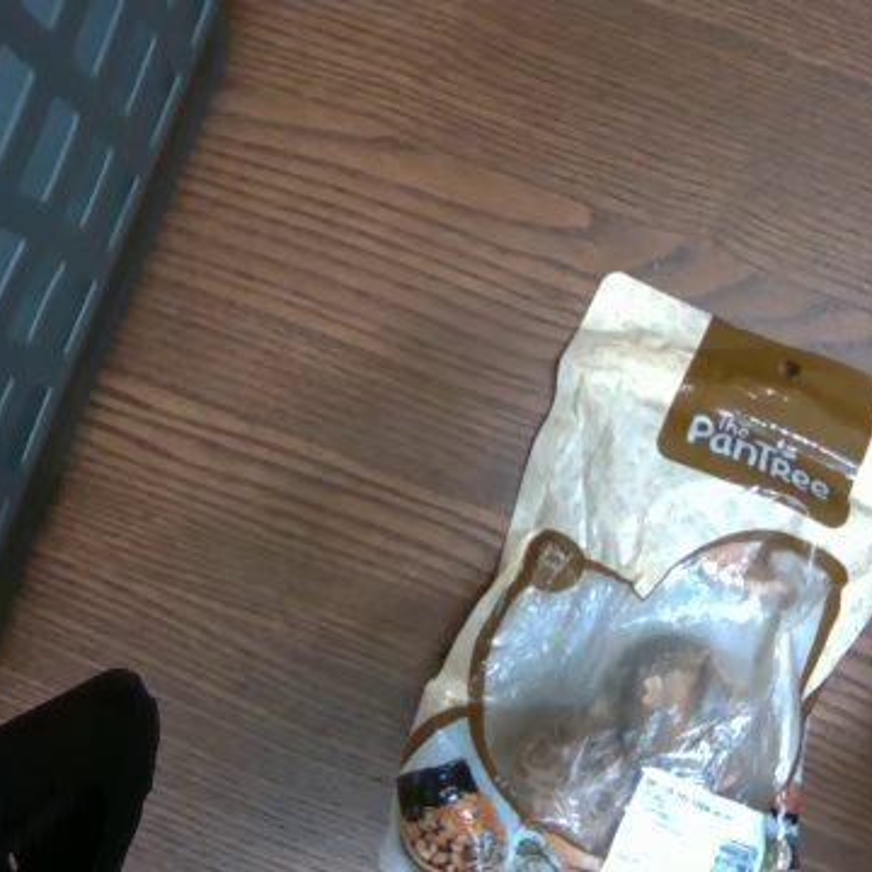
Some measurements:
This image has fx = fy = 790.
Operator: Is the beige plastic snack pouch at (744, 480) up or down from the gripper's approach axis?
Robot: down
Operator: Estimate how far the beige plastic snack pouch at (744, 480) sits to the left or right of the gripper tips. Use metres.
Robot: right 0.06 m
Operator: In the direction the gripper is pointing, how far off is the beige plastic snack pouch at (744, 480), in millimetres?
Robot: roughly 164 mm
